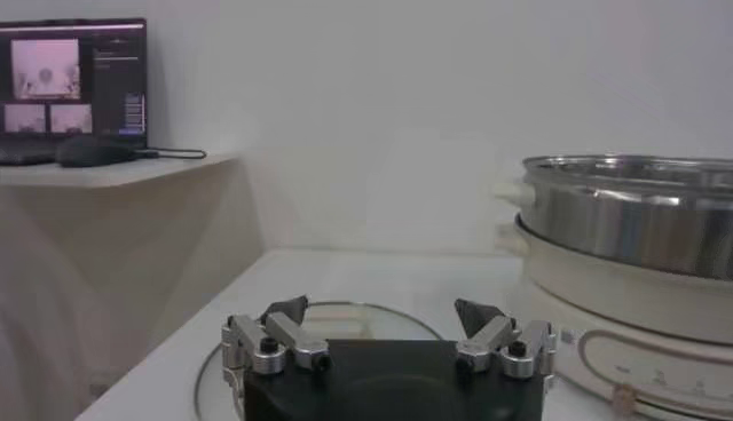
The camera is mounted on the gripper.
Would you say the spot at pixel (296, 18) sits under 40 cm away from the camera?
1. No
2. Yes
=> 1
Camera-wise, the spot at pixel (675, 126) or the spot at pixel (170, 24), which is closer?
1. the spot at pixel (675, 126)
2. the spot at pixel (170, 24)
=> 1
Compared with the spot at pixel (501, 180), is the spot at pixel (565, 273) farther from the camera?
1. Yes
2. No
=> 2
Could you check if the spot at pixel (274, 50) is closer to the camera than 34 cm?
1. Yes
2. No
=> 2
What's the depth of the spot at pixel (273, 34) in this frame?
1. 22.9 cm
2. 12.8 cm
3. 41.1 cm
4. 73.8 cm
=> 4
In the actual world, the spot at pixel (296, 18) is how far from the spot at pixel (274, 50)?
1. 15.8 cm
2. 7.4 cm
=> 2
